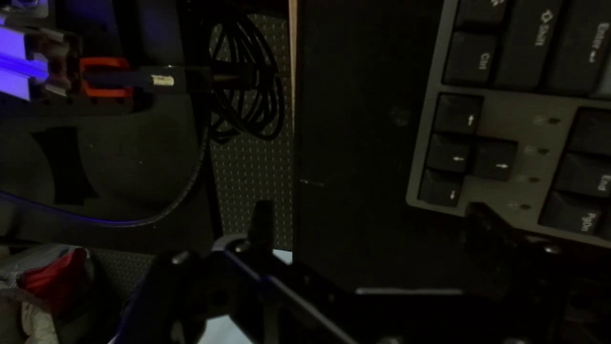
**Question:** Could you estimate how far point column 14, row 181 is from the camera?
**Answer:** From the viewpoint of this photo, point column 14, row 181 is 35.7 centimetres away.

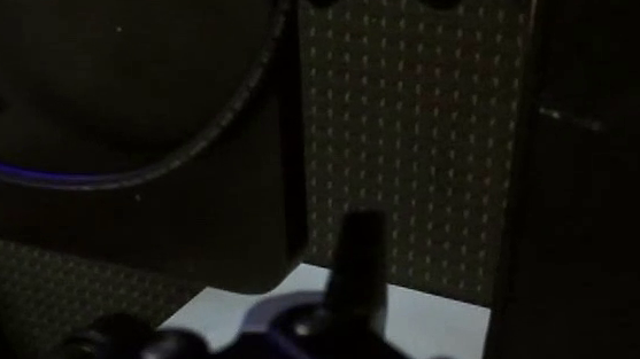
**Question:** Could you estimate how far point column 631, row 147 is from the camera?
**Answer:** From the viewpoint of this photo, point column 631, row 147 is 19.5 centimetres away.

